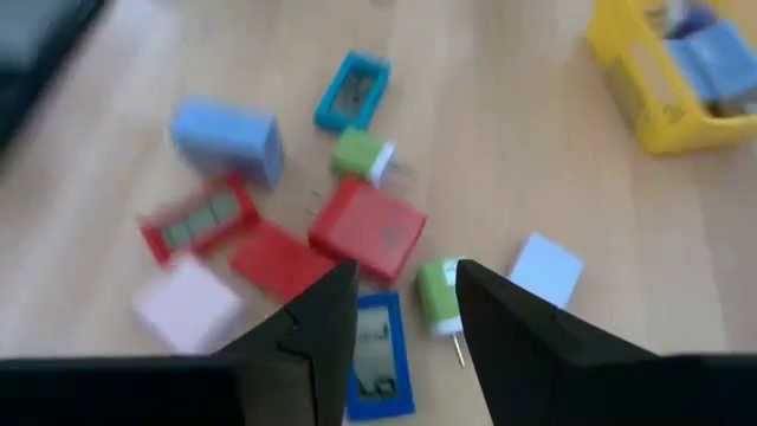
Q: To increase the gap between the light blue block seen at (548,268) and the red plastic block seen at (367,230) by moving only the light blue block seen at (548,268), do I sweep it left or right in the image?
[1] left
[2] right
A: [2] right
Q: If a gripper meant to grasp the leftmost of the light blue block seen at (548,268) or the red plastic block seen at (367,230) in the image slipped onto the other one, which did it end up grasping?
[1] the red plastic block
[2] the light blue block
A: [2] the light blue block
